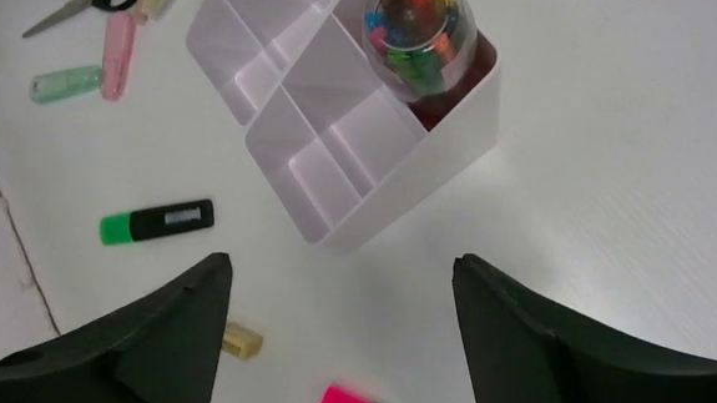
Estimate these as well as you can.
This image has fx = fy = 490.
Right or left: which way to slide the gripper toward the pink pen located at column 121, row 28? Left, judging by the image.
Suppose you drive the end effector forward by 300 mm. Would you still come up short of the white organiser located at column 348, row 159? Nope
Find the left/right offset of the white organiser relative to the tips of the gripper. Looks like 3 mm to the right.
Quick check: fingertips to the pink pen located at column 121, row 28, along the approach axis, how far? 341 mm from the fingertips.
